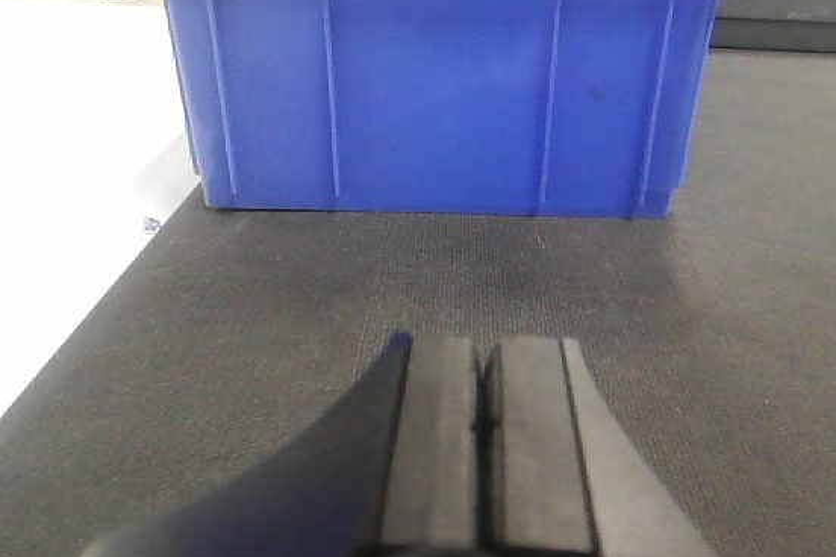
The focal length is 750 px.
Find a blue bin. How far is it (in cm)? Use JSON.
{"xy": [430, 65], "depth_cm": 45.3}
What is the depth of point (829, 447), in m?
0.31
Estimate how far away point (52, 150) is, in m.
0.66
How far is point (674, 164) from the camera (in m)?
0.49
